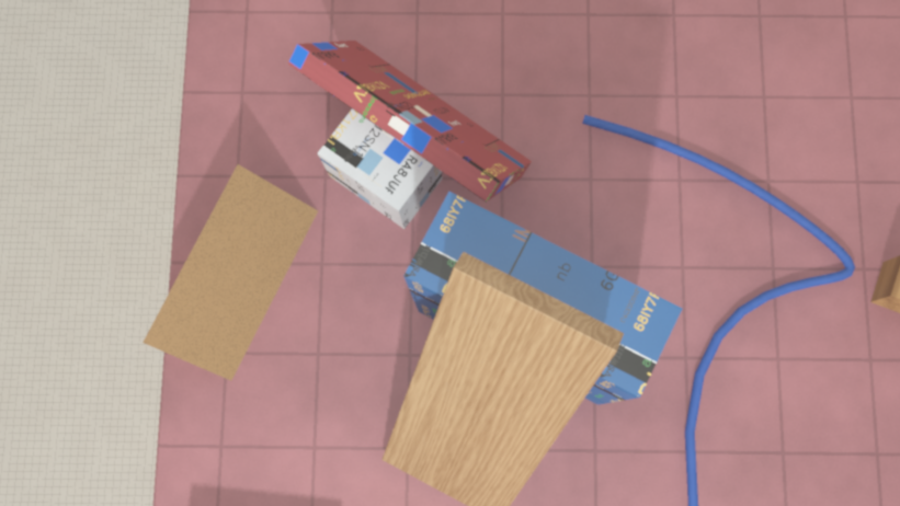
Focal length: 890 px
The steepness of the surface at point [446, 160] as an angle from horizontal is 31°.
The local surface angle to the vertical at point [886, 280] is 0°.
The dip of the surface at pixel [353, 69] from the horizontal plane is 59°.
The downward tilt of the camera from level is 79°.
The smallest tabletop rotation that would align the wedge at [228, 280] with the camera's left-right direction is 65°.
